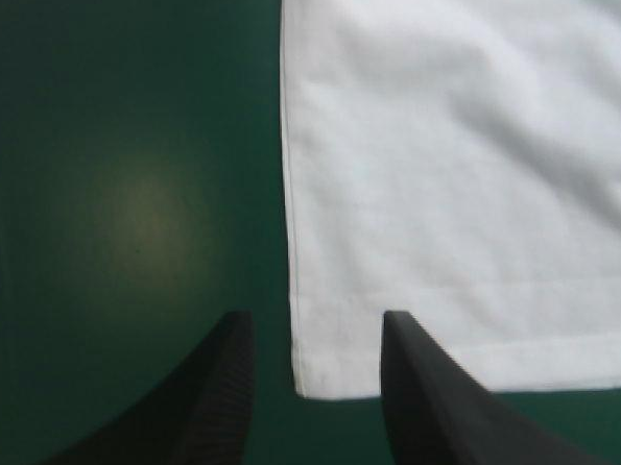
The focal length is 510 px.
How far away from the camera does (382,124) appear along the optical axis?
0.220 meters

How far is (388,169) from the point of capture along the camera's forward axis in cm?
22.4

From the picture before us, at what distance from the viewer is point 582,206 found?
22.1 centimetres

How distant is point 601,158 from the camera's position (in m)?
0.216

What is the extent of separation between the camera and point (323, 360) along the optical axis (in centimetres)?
24.7

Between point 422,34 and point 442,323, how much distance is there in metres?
0.128

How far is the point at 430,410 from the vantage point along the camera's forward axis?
0.079 m

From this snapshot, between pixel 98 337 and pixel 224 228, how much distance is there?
82 millimetres

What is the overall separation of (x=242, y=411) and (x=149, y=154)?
0.153m

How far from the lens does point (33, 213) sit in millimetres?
240

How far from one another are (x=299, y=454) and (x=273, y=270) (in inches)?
3.66

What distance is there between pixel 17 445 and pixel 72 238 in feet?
0.375

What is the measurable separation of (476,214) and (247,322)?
5.78 inches

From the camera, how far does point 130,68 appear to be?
0.729ft

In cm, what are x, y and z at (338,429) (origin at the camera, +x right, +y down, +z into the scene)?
(1.4, 9.5, 25.4)

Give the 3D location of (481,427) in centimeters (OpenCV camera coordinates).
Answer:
(2.4, 2.7, 7.3)

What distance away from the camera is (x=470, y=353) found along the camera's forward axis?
24.1 centimetres

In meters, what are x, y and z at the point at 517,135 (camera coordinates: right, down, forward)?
(0.087, -0.041, 0.216)
